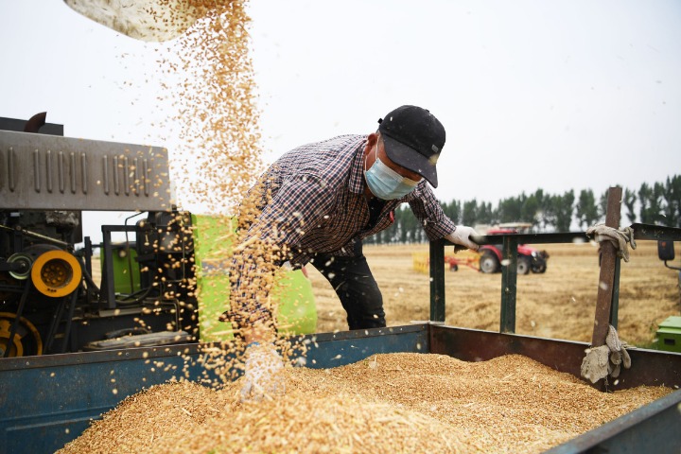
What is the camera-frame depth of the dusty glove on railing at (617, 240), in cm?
226.4
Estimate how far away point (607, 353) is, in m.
2.240
